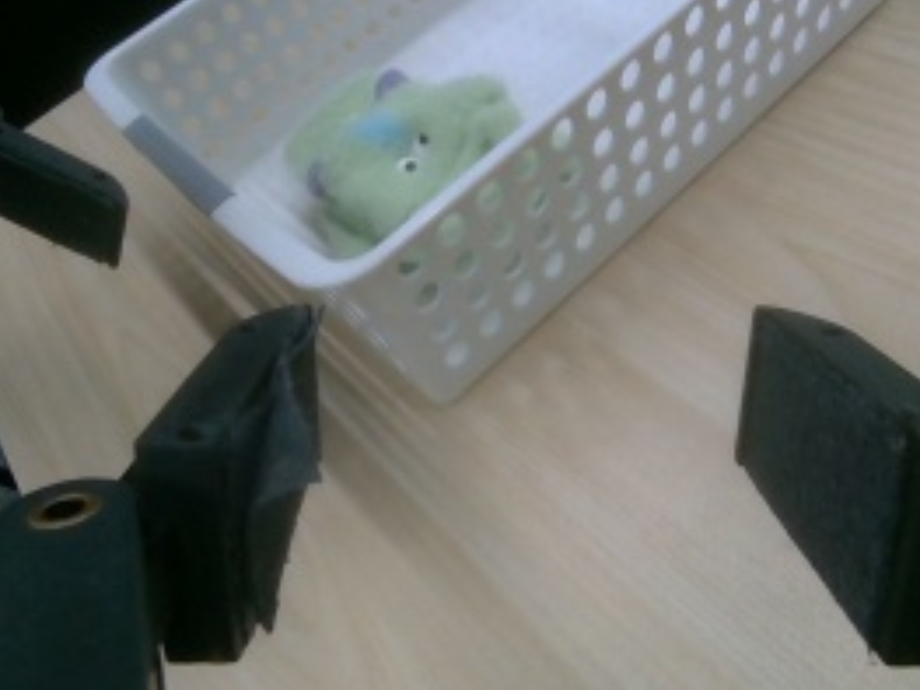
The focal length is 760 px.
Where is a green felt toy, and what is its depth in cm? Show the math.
Position in the image: (404, 131)
Endpoints: (320, 199), (464, 77)
Size in pixels = sqrt((464 - 320)^2 + (199 - 77)^2) = 189 px
True size: about 7.1 cm
Distance = focal length * true size / size in pixels = 760 * 7.1 / 189 = 28.6 cm
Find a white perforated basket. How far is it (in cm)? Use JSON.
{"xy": [645, 71], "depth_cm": 23.0}
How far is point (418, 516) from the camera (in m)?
0.240
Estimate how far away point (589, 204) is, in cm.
24.9
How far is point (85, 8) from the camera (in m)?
1.068
